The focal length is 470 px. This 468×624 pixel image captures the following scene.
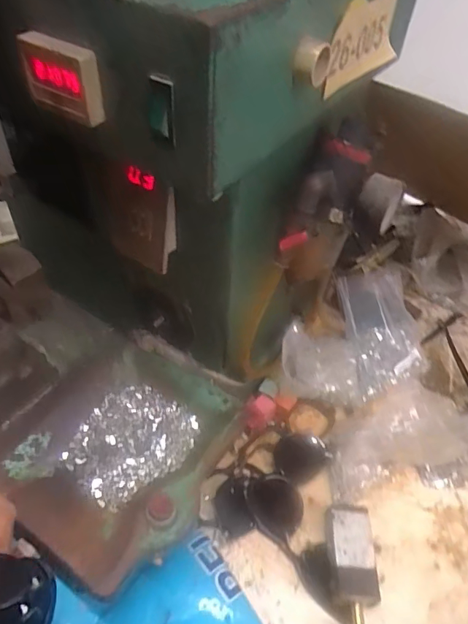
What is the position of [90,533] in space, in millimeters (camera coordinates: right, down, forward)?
(-111, 170, 364)

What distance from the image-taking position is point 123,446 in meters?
0.42

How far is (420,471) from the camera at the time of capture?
1.565ft

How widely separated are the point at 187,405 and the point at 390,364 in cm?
23.8

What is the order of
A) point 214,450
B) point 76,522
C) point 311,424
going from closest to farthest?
point 76,522
point 214,450
point 311,424

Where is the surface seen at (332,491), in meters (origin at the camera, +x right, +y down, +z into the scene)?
(0.096, 0.174, 0.459)

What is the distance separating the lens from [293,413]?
51.7 centimetres

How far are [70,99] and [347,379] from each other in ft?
1.31

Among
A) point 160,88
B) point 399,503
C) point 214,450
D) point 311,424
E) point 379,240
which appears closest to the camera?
point 160,88

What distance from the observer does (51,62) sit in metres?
0.24

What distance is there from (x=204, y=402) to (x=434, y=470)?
0.24m

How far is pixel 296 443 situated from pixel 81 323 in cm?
27.0

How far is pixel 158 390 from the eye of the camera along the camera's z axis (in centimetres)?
45.4

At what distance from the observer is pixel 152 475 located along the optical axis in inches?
15.57

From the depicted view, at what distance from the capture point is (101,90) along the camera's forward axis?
0.792 ft

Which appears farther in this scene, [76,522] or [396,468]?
[396,468]

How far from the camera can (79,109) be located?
0.800 ft

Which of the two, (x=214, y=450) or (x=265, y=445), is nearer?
(x=214, y=450)

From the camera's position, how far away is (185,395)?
0.45m

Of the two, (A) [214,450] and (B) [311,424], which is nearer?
(A) [214,450]

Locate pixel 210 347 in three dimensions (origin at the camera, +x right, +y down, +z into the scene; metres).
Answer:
(-0.022, 0.033, 0.437)

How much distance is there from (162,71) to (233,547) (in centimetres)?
38.3

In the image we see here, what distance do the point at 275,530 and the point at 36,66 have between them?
39.3cm
